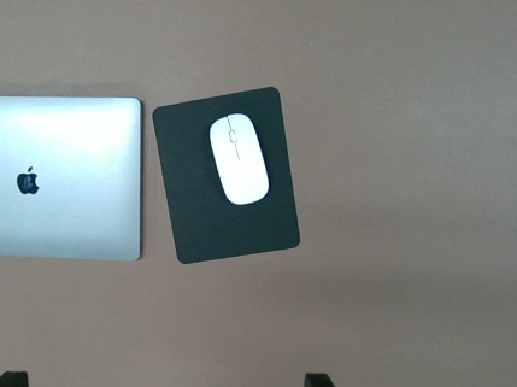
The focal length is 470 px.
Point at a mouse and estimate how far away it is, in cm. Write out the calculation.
Location: (238, 156)
Opposite edges: (227, 116), (250, 202)
Apparent size = √((250 - 227)² + (202 - 116)²) = 89 px
Actual size ≈ 11.2 cm
Distance = focal length · actual size / apparent size = 470 · 11.2 / 89 = 59.1 cm
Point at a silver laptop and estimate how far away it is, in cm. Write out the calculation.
Location: (27, 176)
Opposite edges: (26, 256), (28, 98)
Apparent size = √((28 - 26)² + (256 - 98)²) = 158 px
Actual size ≈ 21.1 cm
Distance = focal length · actual size / apparent size = 470 · 21.1 / 158 = 62.8 cm
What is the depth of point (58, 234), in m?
0.629
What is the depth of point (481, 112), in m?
0.576
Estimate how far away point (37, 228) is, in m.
0.630
